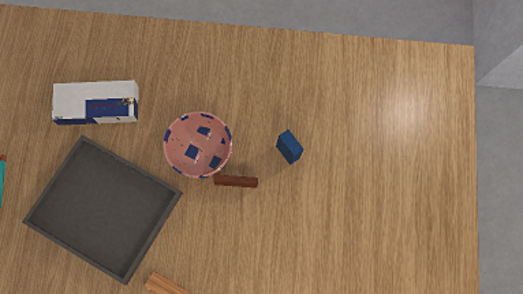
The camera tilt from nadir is 17 degrees.
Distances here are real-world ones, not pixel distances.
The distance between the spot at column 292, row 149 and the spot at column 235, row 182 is 11.5cm.
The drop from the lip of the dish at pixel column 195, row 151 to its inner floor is 3.7cm.
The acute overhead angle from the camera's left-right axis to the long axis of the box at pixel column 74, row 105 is 3 degrees.
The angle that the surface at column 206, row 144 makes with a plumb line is 90 degrees.
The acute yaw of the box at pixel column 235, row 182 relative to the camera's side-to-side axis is 4 degrees.
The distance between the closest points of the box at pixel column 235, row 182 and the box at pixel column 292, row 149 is 6.8cm.
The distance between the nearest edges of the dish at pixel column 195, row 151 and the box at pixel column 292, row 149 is 8.1cm.
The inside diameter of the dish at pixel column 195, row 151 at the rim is 11.5cm.
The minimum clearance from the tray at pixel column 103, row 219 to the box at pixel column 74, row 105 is 2.7cm.
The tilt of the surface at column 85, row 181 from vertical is 90 degrees.
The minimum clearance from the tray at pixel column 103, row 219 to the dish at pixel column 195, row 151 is 2.6cm.
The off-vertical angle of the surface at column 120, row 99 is 90 degrees.
